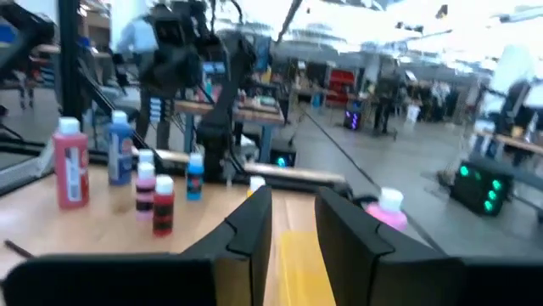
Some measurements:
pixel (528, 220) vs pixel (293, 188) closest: pixel (293, 188)
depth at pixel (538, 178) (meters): 2.69
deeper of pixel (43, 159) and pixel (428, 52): pixel (428, 52)
